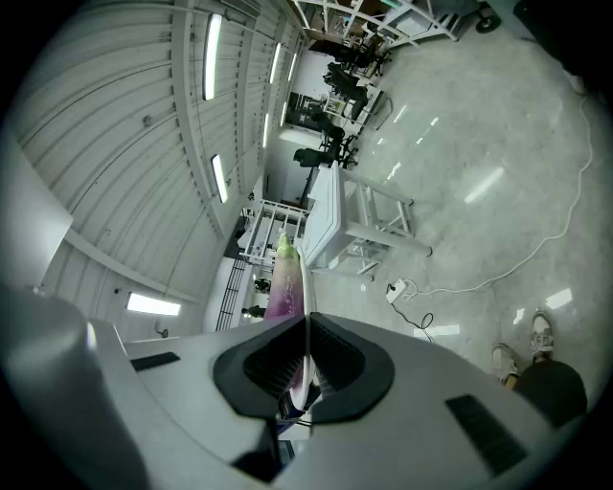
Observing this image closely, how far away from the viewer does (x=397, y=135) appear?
1.340 m

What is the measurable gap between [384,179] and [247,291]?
3.125 metres

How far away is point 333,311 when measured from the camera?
6.390 feet

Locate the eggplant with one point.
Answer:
(283,282)

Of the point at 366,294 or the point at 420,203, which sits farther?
the point at 366,294

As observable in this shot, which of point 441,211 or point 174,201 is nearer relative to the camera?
point 441,211

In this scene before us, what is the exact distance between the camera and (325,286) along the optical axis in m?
2.491

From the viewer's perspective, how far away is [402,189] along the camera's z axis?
1.205 meters

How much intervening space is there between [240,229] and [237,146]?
6.667 ft

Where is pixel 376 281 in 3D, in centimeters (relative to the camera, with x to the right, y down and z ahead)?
(67.3, 37.0, 132.1)

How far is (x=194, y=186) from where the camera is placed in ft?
6.599

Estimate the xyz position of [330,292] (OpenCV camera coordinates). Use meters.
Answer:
(0.362, 0.764, 2.217)

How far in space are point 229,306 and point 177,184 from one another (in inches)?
95.64

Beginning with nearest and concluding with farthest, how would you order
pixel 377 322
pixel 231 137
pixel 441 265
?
pixel 441 265
pixel 377 322
pixel 231 137

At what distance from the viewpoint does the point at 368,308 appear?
4.328 feet

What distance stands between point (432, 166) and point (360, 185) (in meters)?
0.682

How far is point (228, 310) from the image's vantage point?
2633 millimetres

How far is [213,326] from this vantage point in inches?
99.30

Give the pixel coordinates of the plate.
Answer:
(305, 288)
